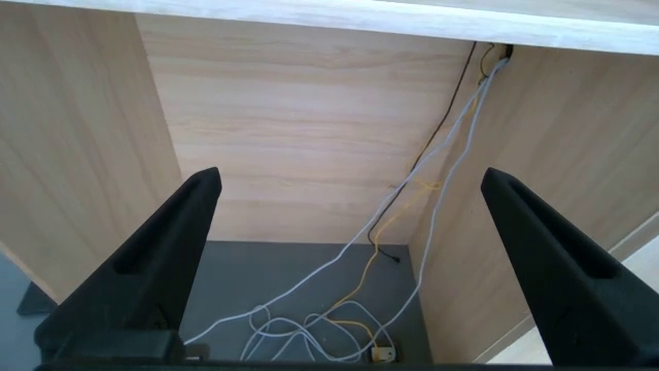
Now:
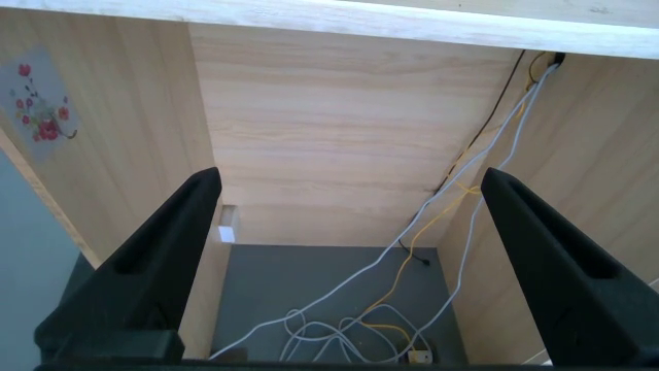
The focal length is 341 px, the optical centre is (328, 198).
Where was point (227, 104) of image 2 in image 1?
[182, 98]
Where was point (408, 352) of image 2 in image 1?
[371, 349]
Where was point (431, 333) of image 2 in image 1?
[395, 329]
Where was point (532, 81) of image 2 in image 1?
[484, 76]
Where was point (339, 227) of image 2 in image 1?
[307, 223]
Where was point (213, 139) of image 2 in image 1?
[172, 133]
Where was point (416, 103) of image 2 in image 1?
[372, 98]
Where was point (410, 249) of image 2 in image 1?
[375, 246]
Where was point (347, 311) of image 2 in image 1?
[313, 307]
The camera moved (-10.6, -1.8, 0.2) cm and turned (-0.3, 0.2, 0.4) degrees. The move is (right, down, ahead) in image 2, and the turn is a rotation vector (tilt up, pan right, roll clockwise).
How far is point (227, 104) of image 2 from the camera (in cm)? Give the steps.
In image 1: (182, 98)
Lens distortion: small
Corrected for the turn = (182, 98) rotated by (0.3, -0.2, -0.4) degrees = (180, 97)
Parallax in x = 180 - 227 = -47 px
Pixels from centre = 180 - 328 = -148 px
Depth = (focal length * move right - pixels from centre * move ahead) / parallax = (341 * (-10.6) - (-148) * 0.2) / (-47) = (-3614.6 - (-29.6)) / (-47) = -3585 / (-47) = 76.3 cm
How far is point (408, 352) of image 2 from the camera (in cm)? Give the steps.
In image 1: (371, 349)
Lens distortion: small
Corrected for the turn = (371, 349) rotated by (0.3, -0.2, -0.4) degrees = (371, 347)
Parallax in x = 371 - 408 = -37 px
Pixels from centre = 371 - 328 = 43 px
Depth = (focal length * move right - pixels from centre * move ahead) / parallax = (341 * (-10.6) - 43 * 0.2) / (-37) = (-3614.6 - 8.6) / (-37) = -3623.2 / (-37) = 97.9 cm
